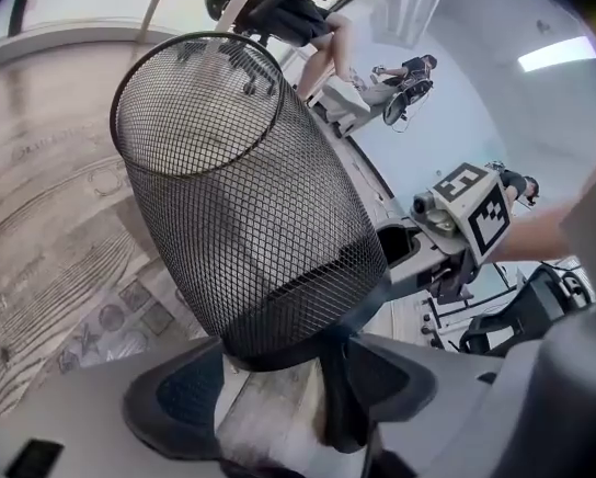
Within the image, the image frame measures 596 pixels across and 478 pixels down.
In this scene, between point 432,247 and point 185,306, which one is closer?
point 432,247

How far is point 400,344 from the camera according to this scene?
55 mm

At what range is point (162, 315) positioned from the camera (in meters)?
0.148

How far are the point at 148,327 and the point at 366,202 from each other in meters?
1.296

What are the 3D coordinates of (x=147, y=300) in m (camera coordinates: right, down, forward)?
(-0.179, 0.070, 0.144)

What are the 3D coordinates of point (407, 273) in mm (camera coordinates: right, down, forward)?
(94, 28, 128)

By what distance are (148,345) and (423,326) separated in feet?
4.753

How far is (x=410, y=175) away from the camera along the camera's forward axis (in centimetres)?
264.4

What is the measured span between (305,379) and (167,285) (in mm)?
260

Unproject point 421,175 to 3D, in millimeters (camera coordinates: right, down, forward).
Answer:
(2201, -1163, 2554)

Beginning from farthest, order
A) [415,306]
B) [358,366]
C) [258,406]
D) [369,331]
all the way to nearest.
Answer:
[415,306] → [369,331] → [258,406] → [358,366]

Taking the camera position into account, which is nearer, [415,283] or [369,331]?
[415,283]

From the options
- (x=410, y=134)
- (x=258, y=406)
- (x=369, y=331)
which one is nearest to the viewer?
(x=258, y=406)

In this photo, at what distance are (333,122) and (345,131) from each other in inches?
9.11

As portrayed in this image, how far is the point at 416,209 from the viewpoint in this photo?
176 mm

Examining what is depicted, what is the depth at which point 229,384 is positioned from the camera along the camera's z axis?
150 millimetres

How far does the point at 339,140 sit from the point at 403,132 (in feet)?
4.792

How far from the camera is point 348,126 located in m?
2.103

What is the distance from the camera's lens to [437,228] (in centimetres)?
14.2

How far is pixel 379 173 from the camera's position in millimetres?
2866

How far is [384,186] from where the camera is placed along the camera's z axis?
2940mm

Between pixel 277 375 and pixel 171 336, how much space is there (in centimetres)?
16.1

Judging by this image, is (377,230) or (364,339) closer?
(364,339)
